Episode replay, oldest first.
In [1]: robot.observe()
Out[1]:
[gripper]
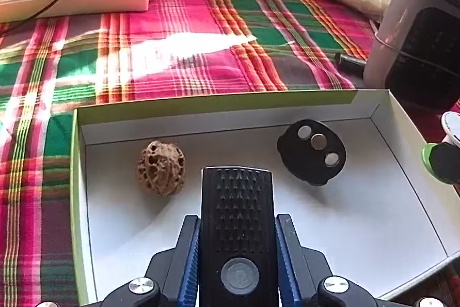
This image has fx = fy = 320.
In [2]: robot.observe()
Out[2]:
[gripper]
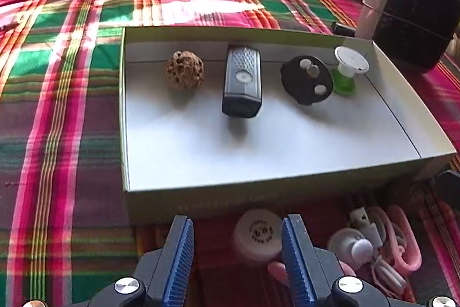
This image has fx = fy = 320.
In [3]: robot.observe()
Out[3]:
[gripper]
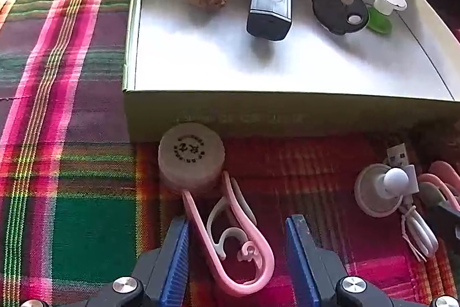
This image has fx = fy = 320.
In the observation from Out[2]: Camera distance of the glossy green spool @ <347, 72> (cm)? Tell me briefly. Roughly 26.6 cm from the viewpoint.
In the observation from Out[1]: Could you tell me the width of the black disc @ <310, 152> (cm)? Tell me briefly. Around 4.6 cm across.
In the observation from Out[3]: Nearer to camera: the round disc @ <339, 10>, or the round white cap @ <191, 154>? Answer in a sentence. The round white cap is closer.
